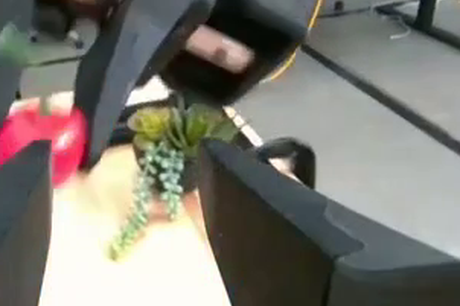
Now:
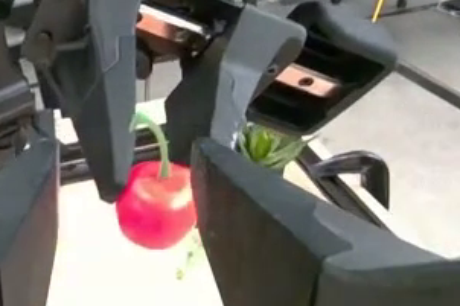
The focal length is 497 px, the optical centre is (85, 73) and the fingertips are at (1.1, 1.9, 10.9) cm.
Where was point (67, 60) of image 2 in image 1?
out of view
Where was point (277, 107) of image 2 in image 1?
[195, 78]
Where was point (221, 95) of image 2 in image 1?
[121, 47]
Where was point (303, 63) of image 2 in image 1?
[216, 32]
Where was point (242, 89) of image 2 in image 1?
[144, 43]
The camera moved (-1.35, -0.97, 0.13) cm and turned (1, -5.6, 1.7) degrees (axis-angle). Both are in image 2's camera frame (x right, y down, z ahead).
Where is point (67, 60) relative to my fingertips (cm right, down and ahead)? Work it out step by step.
Match in image 1: out of view, so can't triangulate
Depth by eye ≈ 18.2 cm
Right of the camera = (x - centre x) * depth / focal length = (67 - 85) * 18.2 / 497 = -0.7 cm
Down from the camera = (y - centre y) * depth / focal length = (60 - 73) * 18.2 / 497 = -0.5 cm
From the fingertips = (right, down, depth) - fingertips = (-0.7, -0.5, 18.2) - (1.1, 1.9, 10.9) = (-1.8, -2.4, 7.3) cm
If I closed now, would that point be between the fingertips? no
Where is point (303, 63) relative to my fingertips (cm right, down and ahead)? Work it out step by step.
Match in image 1: (216, 32)
Lens distortion: small
With the camera's turn undone = (216, 32) rotated by (-1, 5.6, -1.7) degrees = (268, 35)
Shift in x = 268 - 303 = -35 px
Pixels from centre = 268 - 85 = 183 px
Depth = (focal length * move right - pixels from centre * move ahead) / shift = (497 * (-1.35) - 183 * 0.13) / (-35) = (-670.95 - 23.79) / (-35) = -694.74 / (-35) = 19.8 cm
Right of the camera = (x - centre x) * depth / focal length = (303 - 85) * 19.8 / 497 = 8.7 cm
Down from the camera = (y - centre y) * depth / focal length = (63 - 73) * 19.8 / 497 = -0.4 cm
From the fingertips = (right, down, depth) - fingertips = (8.7, -0.4, 19.8) - (1.1, 1.9, 10.9) = (7.6, -2.3, 8.9) cm
If I closed now, would that point be between the fingertips? no
